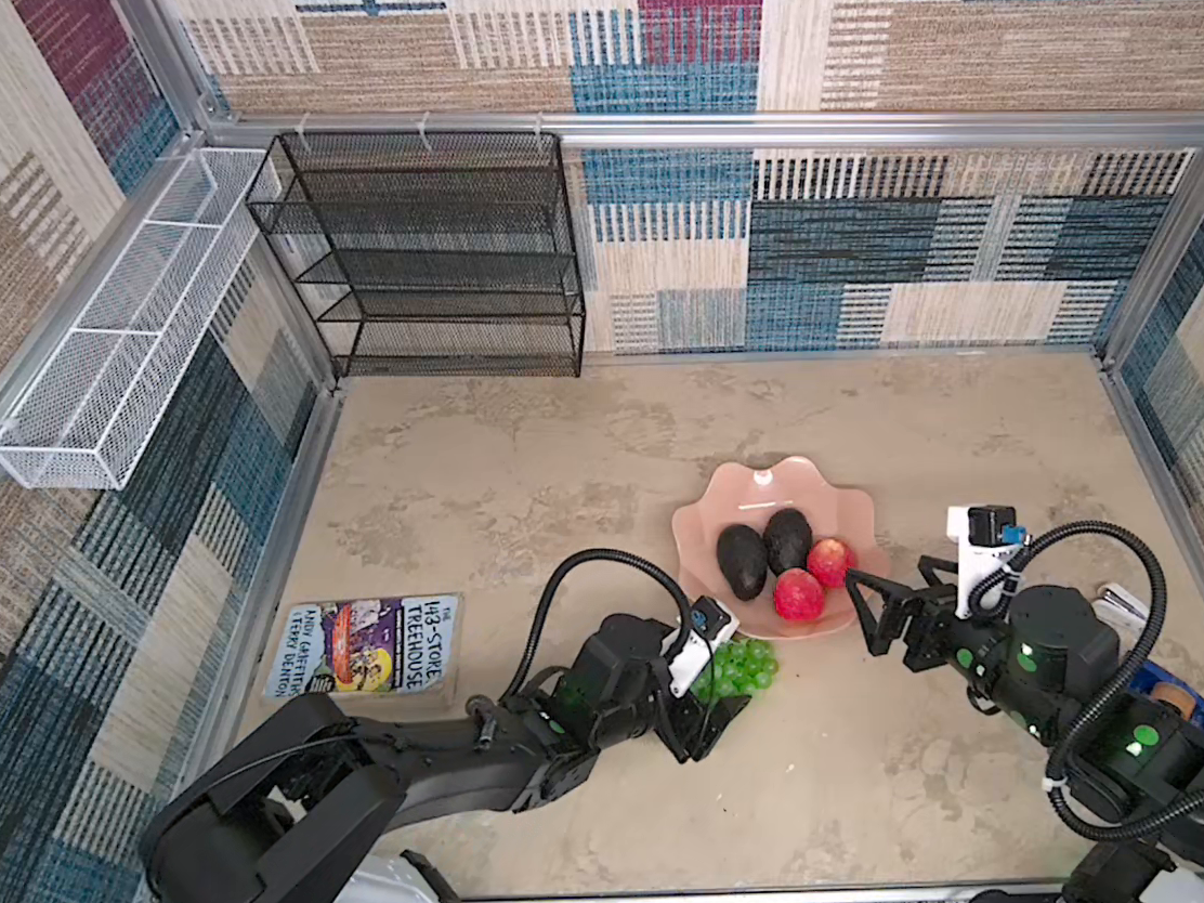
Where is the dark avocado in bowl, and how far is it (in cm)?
(788, 534), 97.0 cm
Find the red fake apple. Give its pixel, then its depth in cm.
(798, 597), 90.7 cm
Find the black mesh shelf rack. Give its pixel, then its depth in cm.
(415, 254), 112.9 cm
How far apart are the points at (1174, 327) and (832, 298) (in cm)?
46.6
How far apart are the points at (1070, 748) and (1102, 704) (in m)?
0.048
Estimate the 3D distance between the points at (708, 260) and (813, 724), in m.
0.626
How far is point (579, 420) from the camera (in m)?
1.170
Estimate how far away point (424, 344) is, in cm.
125.6
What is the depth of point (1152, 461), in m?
1.166
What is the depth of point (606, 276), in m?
1.158
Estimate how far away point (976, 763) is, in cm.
86.4
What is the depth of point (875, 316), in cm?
123.3
